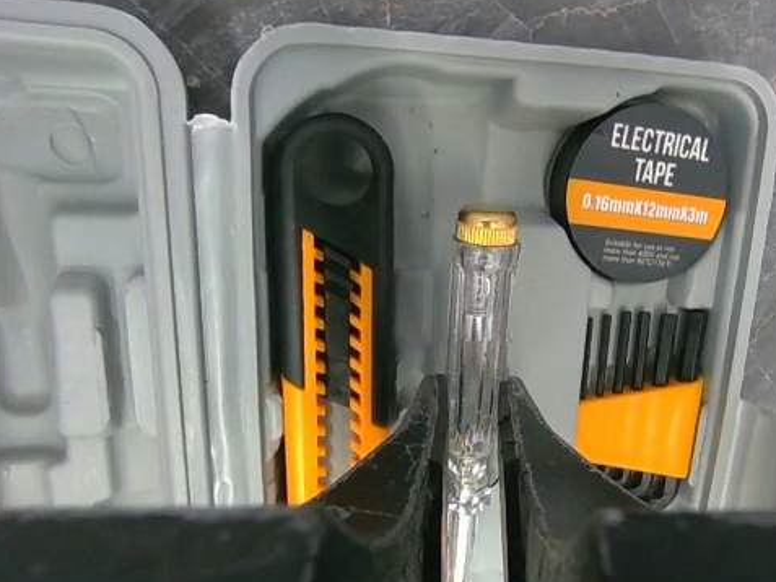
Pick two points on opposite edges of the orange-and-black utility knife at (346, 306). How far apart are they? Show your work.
True size ≈ 2.6 cm
Edges: (272, 308), (392, 306)
Size in pixels = √((392 - 272)² + (308 - 306)²) = 120 px
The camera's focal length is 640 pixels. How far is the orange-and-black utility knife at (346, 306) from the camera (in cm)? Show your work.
Depth = focal length · true size / size in pixels = 640 · 2.6 / 120 = 13.9 cm
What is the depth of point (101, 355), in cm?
13.2
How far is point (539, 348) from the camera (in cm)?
15.7
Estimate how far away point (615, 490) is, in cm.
8.5
